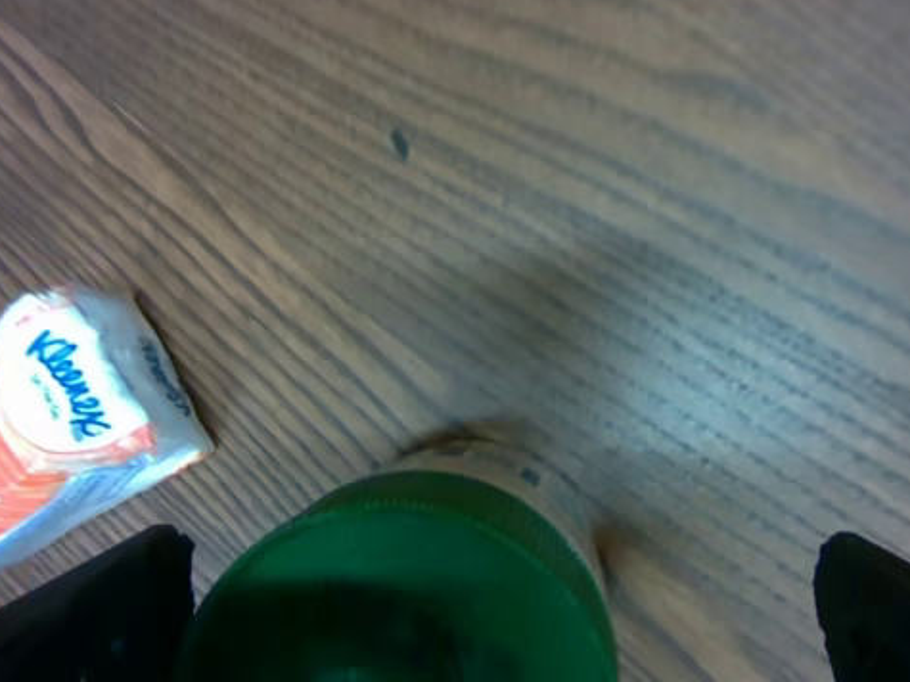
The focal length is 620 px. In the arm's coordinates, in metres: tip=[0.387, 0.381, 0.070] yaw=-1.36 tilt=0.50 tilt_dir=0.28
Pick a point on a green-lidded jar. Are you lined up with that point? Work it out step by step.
Green-lidded jar: pixel (424, 579)
Where the gripper would land: (518, 562)
Offset right in the image: about -0.012 m
Offset up in the image: about 0.001 m
Image right, in the arm's axes = (cos(yaw), sin(yaw)) = (cos(-1.36), sin(-1.36)) = (0.209, -0.978)
Image up, in the arm's axes = (-sin(yaw), cos(yaw)) = (0.978, 0.209)
Move = offset right * image right + offset up * image up = -0.012 * (0.209, -0.978) + 0.001 * (0.978, 0.209) = (-0.002, 0.012) m
New position = tip + move = (0.387, 0.381) + (-0.002, 0.012) = (0.385, 0.393) m
Length of the move = sqrt((-0.002)^2 + 0.012^2) = 0.012 m
Lined up (within 0.02 m)? 0.012 < 0.02, so yes
